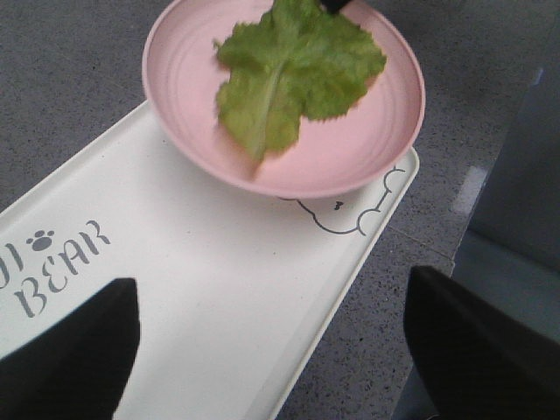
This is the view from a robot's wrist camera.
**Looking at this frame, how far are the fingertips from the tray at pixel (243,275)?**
Roughly 22 cm.

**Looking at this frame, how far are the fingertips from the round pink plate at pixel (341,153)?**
Roughly 23 cm.

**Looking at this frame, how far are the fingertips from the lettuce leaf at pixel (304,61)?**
Roughly 26 cm.

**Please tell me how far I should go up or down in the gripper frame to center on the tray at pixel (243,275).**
Down by 11 cm.

